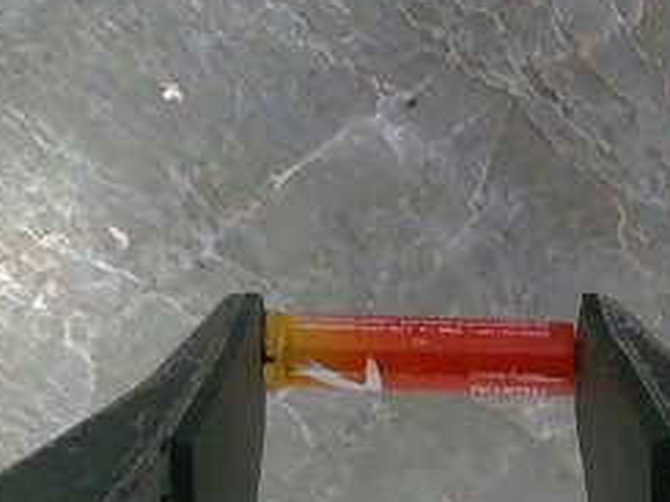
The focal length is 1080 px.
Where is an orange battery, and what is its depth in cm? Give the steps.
Pixel: (446, 355)
Edges: (419, 392), (421, 320)
Size in the image = sqrt((421 - 419)^2 + (392 - 320)^2) = 72 px
Physical size: about 1.0 cm
Depth = focal length * physical size / size in the image = 1080 * 1.0 / 72 = 15.0 cm
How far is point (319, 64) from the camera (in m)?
0.18
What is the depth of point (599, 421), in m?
0.12
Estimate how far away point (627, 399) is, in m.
0.11
